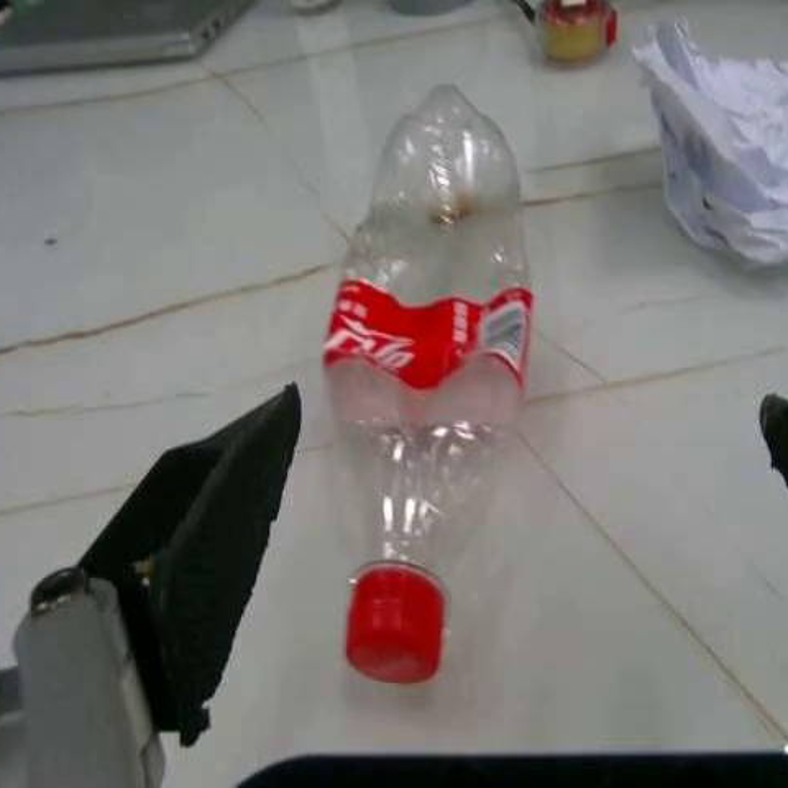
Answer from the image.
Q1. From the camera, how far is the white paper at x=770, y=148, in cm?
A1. Approximately 26.0 cm.

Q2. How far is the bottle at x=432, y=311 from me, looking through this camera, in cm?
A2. About 23.1 cm from the camera.

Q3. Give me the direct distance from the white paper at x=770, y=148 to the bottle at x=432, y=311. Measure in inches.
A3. Roughly 7.1 in.

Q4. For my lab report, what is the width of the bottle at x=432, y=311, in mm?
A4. My estimate is 76 mm.

